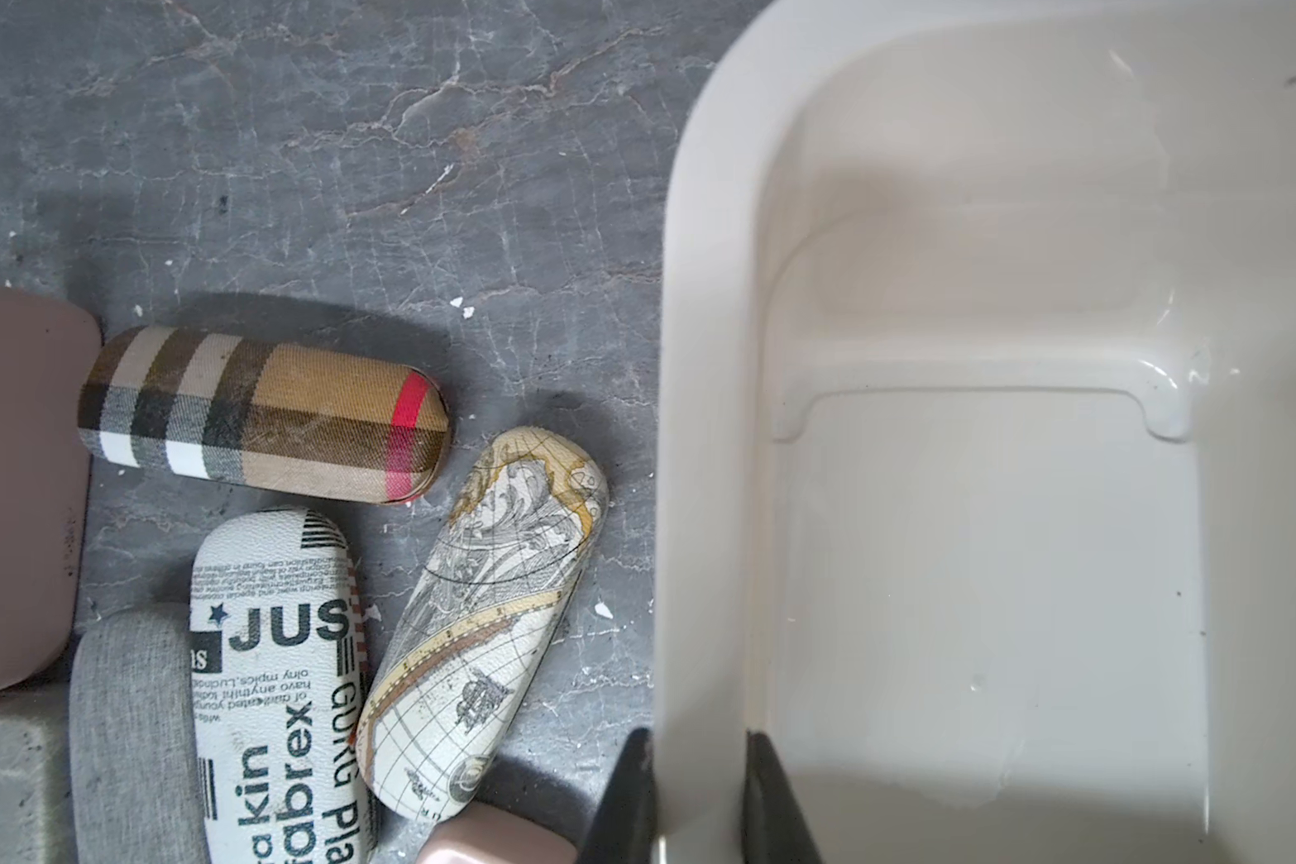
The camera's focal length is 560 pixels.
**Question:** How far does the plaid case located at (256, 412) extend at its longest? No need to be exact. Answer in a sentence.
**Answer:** That's around 0.16 m.

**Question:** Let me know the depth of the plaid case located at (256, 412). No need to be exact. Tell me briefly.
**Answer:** Estimated at 0.23 m.

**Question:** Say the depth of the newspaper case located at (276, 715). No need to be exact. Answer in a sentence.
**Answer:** It's roughly 0.23 m from the lens.

